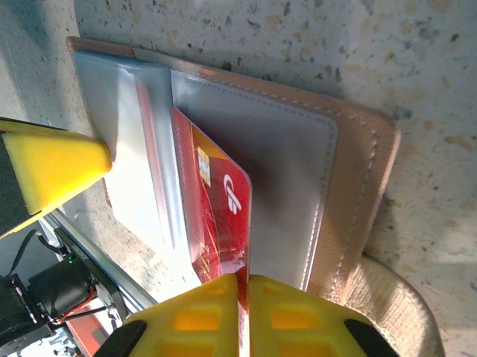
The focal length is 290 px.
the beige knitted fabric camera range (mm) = 80
